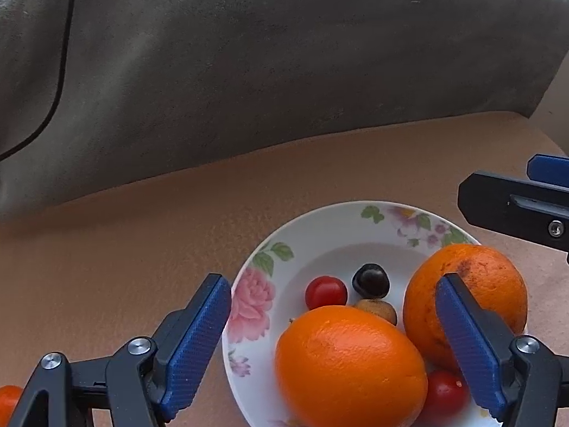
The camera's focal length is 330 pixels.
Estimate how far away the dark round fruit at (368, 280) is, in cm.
20.5
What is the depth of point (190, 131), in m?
0.214
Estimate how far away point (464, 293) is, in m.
0.100
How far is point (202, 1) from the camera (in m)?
0.159
